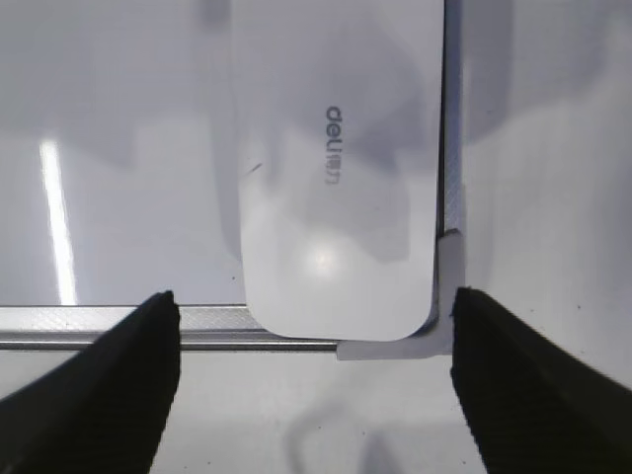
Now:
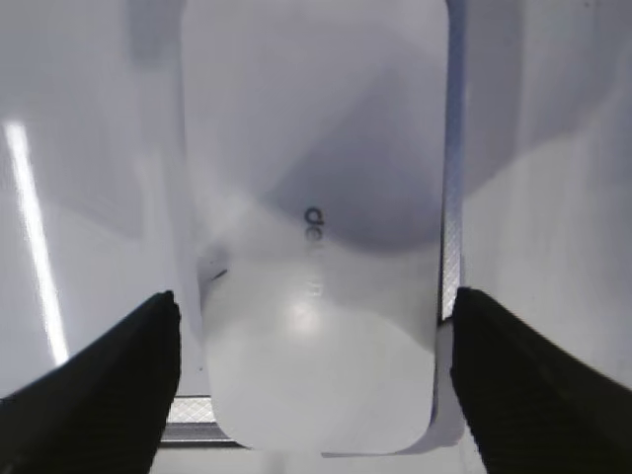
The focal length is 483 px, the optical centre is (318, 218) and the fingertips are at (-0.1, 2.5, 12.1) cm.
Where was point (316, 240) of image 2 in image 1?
[335, 135]
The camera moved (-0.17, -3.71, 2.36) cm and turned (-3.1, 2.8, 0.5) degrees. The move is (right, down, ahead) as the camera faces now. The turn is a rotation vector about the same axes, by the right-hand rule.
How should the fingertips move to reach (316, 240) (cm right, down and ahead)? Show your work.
Match in image 1: (335, 135)
Lens distortion: small
With the camera's turn undone = (335, 135) rotated by (3.1, -2.8, -0.5) degrees = (311, 108)
Parallax in y = 108 - 240 = -132 px
Pixels from centre = 108 - 218 = -110 px
Depth = (focal length · move down - pixels from centre · move ahead) / parallax = (483 · (-3.71) - (-110) · 2.36) / (-132) = (-1791.93 - (-259.6)) / (-132) = -1532.33 / (-132) = 11.6 cm
Right of the camera = (x - centre x) · depth / focal length = (316 - 318) · 11.6 / 483 = 0.0 cm
Down from the camera = (y - centre y) · depth / focal length = (240 - 218) · 11.6 / 483 = 0.5 cm
Offset = (right, down, depth) - fingertips = (0.0, 0.5, 11.6) - (-0.1, 2.5, 12.1) = (0.1, -2.0, -0.5) cm
Between the fingers? no
